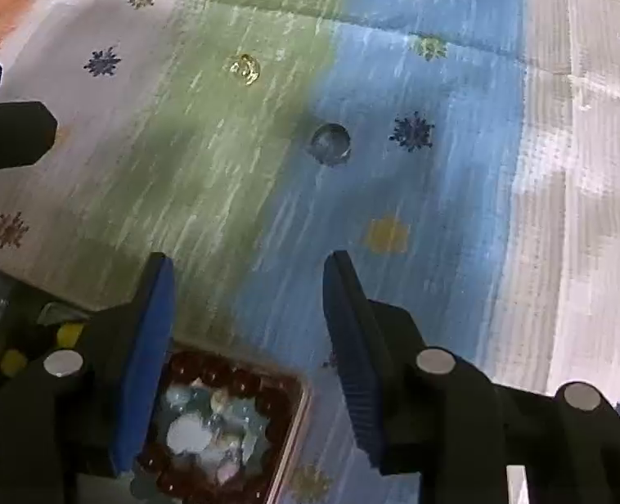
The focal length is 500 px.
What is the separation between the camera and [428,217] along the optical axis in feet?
0.79

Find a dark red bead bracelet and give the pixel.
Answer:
(207, 497)

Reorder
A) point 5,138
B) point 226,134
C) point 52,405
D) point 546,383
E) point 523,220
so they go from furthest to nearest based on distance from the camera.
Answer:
point 226,134
point 523,220
point 546,383
point 5,138
point 52,405

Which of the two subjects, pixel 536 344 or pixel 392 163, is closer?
pixel 536 344

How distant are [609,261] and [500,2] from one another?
17.6cm

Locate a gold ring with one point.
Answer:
(244, 67)

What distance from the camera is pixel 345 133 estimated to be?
0.844 feet

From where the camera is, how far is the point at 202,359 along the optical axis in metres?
0.21

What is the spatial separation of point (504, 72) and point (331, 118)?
107 mm

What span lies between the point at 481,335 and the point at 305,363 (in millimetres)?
79

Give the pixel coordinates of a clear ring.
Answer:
(330,141)

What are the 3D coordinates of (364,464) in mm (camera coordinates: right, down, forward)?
(25, 92, 202)

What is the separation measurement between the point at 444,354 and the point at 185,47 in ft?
0.85

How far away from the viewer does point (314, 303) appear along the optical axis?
0.23m

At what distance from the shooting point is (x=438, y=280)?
229 mm

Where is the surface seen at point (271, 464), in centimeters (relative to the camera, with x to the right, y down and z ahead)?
(-1.3, 8.7, 19.2)

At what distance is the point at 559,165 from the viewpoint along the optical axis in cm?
24.6

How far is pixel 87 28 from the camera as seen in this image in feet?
0.94

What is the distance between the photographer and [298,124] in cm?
26.0
